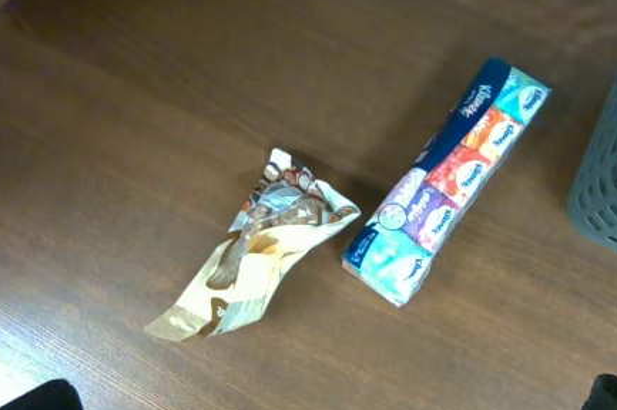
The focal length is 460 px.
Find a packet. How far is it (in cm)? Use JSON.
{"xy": [297, 212], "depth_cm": 43.4}
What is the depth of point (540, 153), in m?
0.514
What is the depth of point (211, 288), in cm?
43.9
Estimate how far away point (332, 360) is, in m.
0.458
